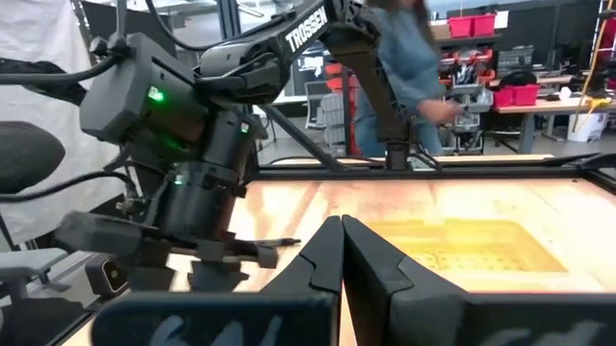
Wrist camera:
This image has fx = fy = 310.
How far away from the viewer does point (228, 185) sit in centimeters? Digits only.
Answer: 26.1
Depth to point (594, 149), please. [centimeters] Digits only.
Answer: 281.6
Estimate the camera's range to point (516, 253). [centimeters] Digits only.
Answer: 39.8
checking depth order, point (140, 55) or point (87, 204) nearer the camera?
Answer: point (140, 55)
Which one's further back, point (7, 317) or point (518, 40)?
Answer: point (518, 40)
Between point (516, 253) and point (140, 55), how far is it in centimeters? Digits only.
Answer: 46.5
